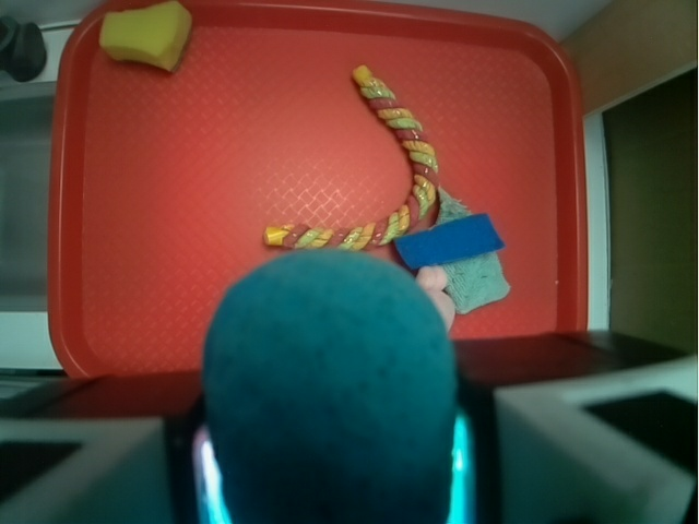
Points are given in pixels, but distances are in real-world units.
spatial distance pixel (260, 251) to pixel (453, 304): 14.9 centimeters
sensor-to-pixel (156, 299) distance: 25.7 centimeters
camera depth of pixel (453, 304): 26.9 centimeters
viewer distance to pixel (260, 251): 26.6 centimeters
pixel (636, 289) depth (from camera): 28.6 centimeters
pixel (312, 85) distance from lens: 27.0 centimeters
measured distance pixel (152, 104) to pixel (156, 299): 14.4 centimeters
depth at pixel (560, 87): 29.2 centimeters
